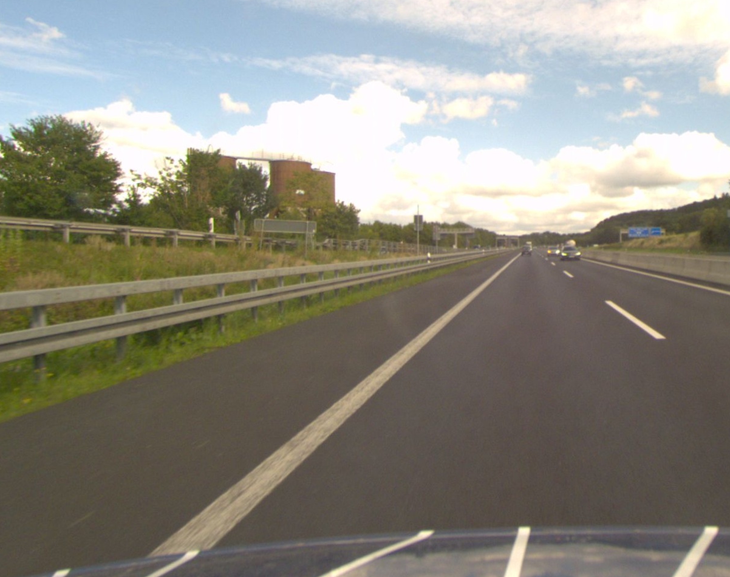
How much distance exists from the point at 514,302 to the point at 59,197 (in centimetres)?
3046

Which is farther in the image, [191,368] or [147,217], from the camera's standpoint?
[147,217]

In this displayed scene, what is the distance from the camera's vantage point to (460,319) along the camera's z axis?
12535 mm

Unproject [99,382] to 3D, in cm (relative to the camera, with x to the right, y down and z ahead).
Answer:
(-342, 127, 924)

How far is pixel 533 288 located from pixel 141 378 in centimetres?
1423

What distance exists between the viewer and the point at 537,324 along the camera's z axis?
10957mm

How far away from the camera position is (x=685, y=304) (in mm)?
12443

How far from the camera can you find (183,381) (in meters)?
8.45

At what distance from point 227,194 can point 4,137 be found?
18816 millimetres

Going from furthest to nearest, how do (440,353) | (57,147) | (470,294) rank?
(57,147)
(470,294)
(440,353)

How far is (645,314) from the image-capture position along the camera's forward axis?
11324 millimetres

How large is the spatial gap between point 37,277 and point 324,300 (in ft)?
20.7

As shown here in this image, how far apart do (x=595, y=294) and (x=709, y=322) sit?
21.1ft

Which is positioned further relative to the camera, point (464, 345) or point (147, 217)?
point (147, 217)

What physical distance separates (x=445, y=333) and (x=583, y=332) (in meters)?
2.66

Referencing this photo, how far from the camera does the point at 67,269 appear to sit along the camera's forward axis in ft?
50.5

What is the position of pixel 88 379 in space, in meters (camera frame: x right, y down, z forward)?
(-3.52, 1.21, 9.16)

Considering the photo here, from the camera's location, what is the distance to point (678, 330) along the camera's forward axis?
9.11 meters

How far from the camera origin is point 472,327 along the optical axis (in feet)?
37.2

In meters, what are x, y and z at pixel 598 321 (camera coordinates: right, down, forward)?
(4.91, 0.73, 10.81)

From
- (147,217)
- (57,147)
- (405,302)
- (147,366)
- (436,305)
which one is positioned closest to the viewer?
(147,366)

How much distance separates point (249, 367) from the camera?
9.09 metres
